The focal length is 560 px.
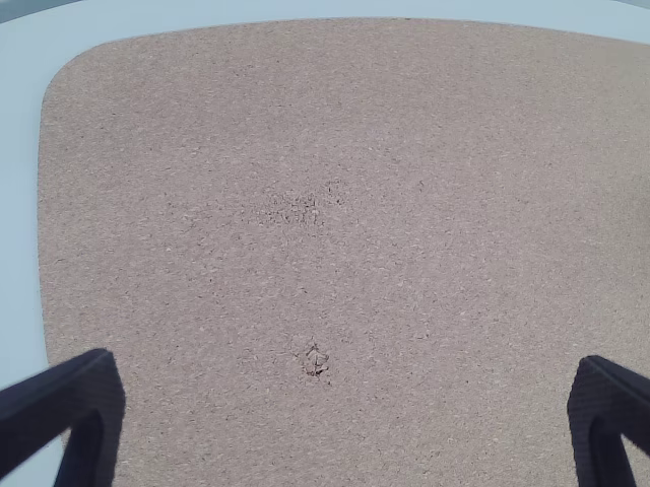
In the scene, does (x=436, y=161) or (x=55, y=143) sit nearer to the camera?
(x=55, y=143)

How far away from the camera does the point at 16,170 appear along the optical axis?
0.233 metres

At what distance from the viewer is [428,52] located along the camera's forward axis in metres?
0.312

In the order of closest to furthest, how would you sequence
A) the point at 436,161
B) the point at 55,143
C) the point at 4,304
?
the point at 4,304, the point at 55,143, the point at 436,161

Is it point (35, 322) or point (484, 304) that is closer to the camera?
point (35, 322)

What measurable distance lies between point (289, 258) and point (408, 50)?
0.148m

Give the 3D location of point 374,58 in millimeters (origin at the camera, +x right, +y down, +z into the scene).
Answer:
(14, -110, 301)

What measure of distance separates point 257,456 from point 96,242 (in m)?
0.119

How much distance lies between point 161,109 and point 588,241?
0.243 metres

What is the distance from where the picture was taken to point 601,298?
0.285 m

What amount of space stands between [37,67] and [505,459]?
12.82 inches

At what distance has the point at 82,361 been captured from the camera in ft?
0.272

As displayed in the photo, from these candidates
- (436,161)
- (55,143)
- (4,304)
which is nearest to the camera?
(4,304)

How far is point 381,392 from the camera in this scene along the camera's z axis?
241 mm

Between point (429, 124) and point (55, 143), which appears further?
point (429, 124)

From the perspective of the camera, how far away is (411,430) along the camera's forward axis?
23.9cm

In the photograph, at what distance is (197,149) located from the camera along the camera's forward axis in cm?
25.8

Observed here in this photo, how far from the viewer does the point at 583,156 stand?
1.033ft

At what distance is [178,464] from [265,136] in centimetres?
16.0

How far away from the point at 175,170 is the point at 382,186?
10.1 centimetres

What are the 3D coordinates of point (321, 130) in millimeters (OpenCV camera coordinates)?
(-14, -62, 277)

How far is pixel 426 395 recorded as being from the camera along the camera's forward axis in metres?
0.245

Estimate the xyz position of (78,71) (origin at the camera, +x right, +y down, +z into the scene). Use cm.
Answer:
(-14.9, -10.0, 25.8)
